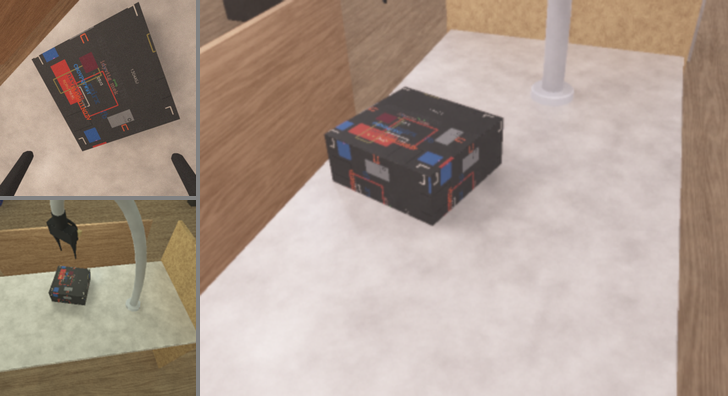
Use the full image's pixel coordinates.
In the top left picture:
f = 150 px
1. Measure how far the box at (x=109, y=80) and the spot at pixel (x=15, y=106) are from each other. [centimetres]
Straight line: 29.3cm.
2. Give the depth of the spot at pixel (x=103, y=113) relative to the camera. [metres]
I'd estimate 0.296m.
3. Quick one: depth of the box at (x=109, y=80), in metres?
It's about 0.276m away.
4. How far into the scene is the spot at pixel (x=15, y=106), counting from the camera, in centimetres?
It's about 42.4cm away.
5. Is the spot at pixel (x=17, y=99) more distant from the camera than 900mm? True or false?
False
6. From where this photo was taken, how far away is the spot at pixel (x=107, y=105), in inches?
I'd say 11.4in.
